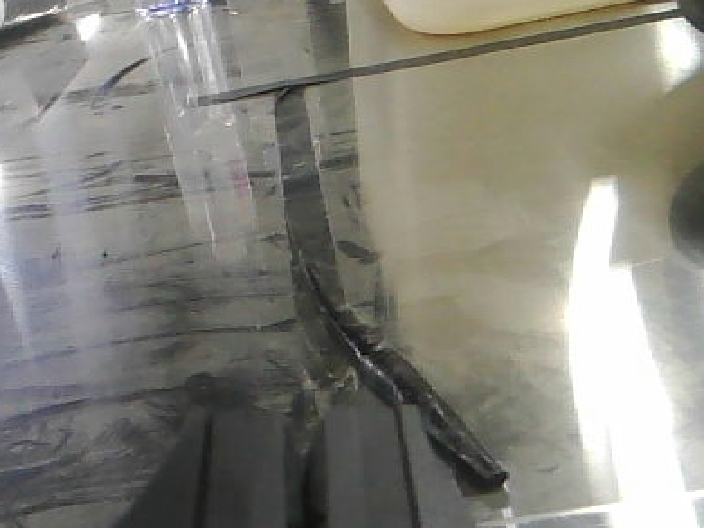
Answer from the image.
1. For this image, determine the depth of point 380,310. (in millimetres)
277 millimetres.
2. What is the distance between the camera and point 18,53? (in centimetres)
63.5 centimetres.
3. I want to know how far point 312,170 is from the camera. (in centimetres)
38.1 centimetres.
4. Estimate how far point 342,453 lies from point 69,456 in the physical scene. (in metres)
0.160 metres.
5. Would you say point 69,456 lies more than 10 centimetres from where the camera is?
Yes.
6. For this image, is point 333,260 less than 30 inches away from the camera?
Yes.
